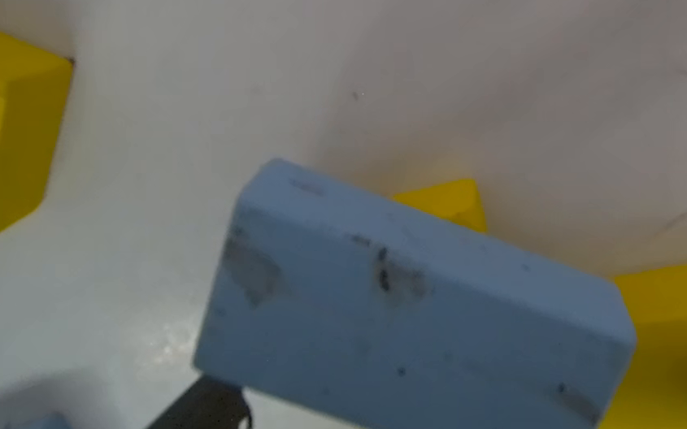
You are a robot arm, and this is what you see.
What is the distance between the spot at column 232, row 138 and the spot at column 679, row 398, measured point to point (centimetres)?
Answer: 9.4 centimetres
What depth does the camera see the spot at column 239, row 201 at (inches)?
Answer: 3.0 inches
